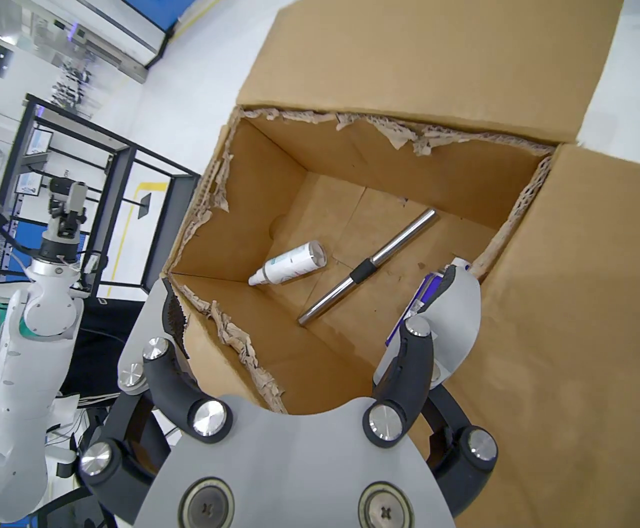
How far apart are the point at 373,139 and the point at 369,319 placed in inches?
8.21

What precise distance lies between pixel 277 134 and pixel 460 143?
220 mm

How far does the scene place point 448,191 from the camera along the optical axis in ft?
0.728

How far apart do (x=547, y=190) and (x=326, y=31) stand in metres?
0.222

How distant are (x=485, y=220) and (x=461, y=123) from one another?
13.9 cm

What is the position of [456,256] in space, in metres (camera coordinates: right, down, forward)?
(0.167, -0.004, 0.256)

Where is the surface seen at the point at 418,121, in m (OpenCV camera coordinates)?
(0.078, -0.093, 0.155)

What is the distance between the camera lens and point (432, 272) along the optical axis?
0.882 feet

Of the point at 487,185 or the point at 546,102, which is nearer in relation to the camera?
the point at 546,102

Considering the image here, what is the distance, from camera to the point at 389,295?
0.297 metres

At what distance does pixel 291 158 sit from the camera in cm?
37.4

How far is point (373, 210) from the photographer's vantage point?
0.330 metres

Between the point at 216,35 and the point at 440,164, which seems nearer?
the point at 440,164

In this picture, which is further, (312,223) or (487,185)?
(312,223)

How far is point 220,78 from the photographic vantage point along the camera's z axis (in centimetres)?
216.5

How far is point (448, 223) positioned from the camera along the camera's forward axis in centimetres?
26.9

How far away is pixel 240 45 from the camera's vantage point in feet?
6.706

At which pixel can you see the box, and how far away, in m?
(415, 65), 0.156 m
